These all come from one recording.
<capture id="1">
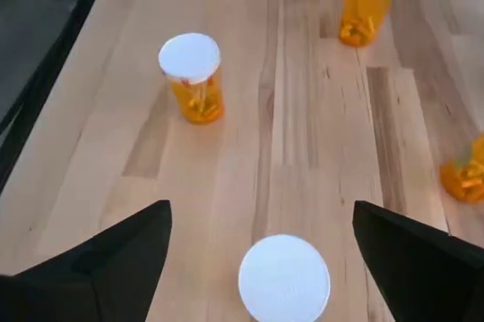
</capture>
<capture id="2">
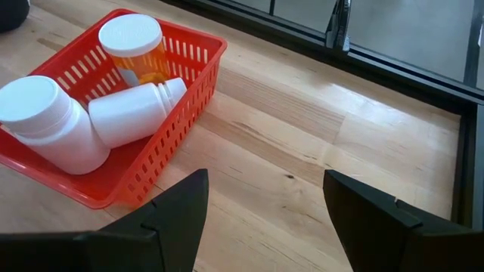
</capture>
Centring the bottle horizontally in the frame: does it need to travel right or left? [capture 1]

Left

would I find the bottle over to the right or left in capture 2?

Left

